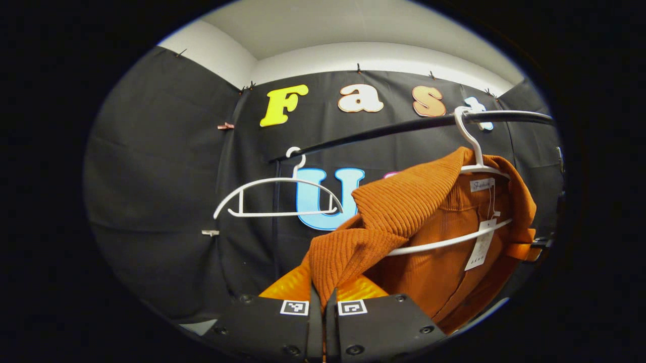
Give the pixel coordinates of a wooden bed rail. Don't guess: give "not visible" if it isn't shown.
not visible
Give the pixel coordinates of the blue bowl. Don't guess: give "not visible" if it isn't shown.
not visible
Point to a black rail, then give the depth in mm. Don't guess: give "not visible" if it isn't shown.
[393, 128], 207 millimetres
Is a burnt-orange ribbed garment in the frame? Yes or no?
yes
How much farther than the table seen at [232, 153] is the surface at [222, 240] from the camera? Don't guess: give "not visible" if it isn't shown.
not visible
